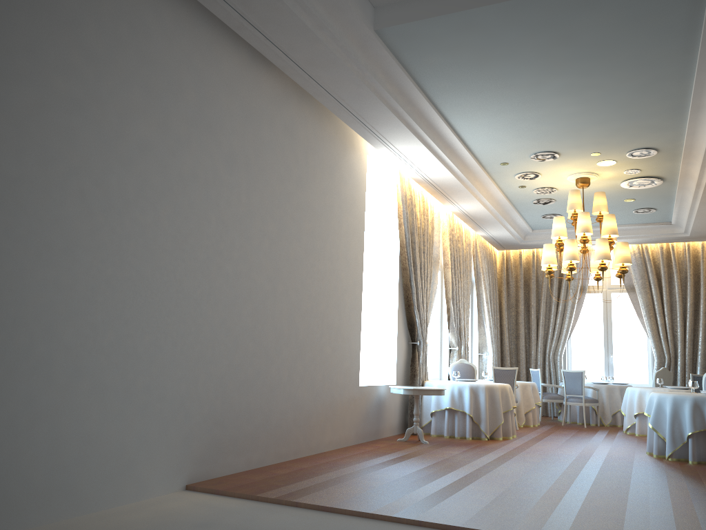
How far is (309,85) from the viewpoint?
265 inches

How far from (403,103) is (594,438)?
643 cm

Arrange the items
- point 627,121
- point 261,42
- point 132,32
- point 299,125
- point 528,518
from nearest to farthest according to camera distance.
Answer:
point 528,518 < point 132,32 < point 261,42 < point 299,125 < point 627,121

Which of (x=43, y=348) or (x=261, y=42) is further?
(x=261, y=42)

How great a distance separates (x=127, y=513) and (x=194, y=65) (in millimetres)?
3716

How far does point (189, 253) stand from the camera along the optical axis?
17.4 ft

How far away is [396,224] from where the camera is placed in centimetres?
999

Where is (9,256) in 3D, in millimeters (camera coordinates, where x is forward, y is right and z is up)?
(3805, -2135, 54)

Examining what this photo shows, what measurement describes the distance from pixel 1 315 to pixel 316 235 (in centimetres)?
410

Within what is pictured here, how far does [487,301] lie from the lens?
14007 mm

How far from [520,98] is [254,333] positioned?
14.0 feet

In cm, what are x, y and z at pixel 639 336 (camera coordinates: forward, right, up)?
(2015, 944, -235)

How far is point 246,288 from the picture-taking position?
606 cm

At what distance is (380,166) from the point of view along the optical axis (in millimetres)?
9371

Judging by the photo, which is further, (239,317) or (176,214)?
(239,317)

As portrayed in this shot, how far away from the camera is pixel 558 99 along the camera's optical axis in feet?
24.3

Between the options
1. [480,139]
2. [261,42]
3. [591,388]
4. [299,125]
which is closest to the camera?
[261,42]

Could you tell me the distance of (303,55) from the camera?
6.06 m

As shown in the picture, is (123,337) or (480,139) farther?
(480,139)

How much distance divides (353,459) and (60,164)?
442 centimetres

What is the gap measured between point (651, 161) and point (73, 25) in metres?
8.37

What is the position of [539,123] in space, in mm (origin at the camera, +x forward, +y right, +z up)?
(8173, 2493, 1885)

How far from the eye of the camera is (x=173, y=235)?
5.14 metres
